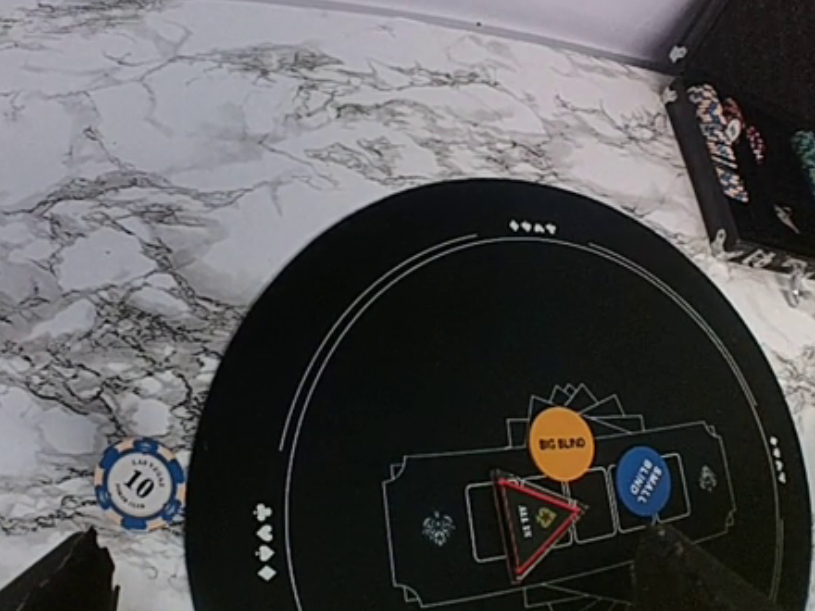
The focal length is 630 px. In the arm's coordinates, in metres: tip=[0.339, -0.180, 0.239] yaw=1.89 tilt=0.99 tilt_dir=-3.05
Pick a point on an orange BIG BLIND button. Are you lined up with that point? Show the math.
Orange BIG BLIND button: at (562, 445)
Going straight down, the gripper lands at: (232, 572)
Gap right in the picture ≈ 0.201 m
Gap up in the picture ≈ 0.075 m
Picture right, in the arm's axes = (cos(yaw), sin(yaw)) = (cos(1.89), sin(1.89)) = (-0.314, 0.949)
Picture up, in the arm's axes = (-sin(yaw), cos(yaw)) = (-0.949, -0.314)
Move = gap right × picture right + gap up × picture up = 0.201 × (-0.314, 0.949) + 0.075 × (-0.949, -0.314) = (-0.134, 0.167) m
Target = tip + move = (0.339, -0.180) + (-0.134, 0.167) = (0.205, -0.013) m
Length of the move = √((-0.134)² + 0.167²) = 0.214 m
Lined up (within 0.02 m)? 0.214 ≥ 0.02, so no
